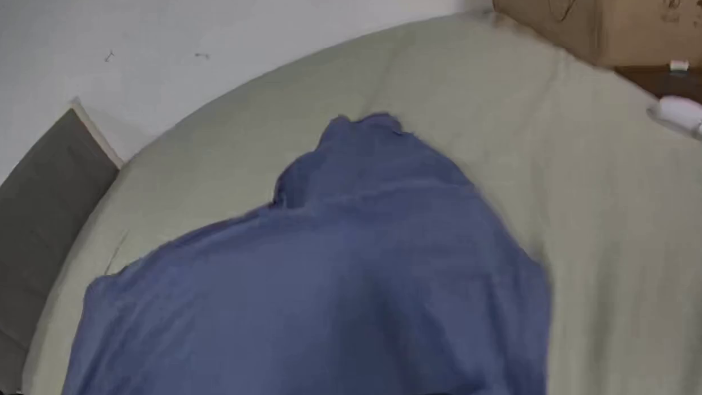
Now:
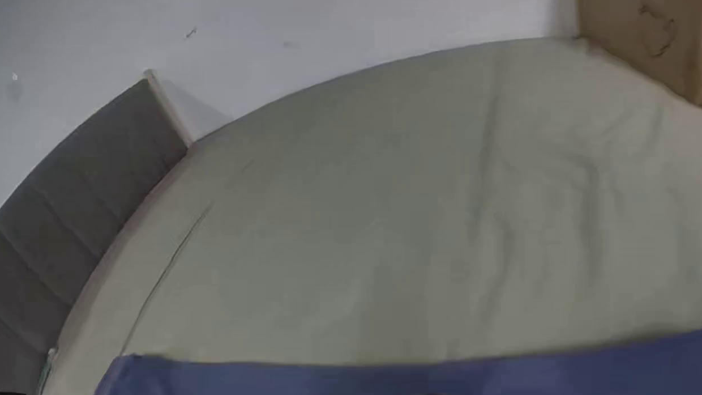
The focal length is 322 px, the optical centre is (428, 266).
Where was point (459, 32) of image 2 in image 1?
[366, 19]
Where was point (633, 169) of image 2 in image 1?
[495, 151]
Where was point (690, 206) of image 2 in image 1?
[557, 187]
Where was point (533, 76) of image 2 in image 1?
[424, 58]
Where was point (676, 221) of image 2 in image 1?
[533, 208]
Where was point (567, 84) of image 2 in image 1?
[456, 63]
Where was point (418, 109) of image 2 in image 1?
[302, 111]
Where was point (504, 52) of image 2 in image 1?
[406, 36]
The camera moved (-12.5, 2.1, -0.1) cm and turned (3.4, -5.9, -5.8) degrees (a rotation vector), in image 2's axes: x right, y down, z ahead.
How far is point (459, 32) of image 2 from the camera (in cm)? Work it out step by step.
Same point in image 1: (366, 19)
Lens distortion: too large to triangulate
Estimated depth ≈ 82.5 cm
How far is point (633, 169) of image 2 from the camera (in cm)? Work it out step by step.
Same point in image 1: (495, 151)
Lens distortion: too large to triangulate
Estimated depth ≈ 31.3 cm
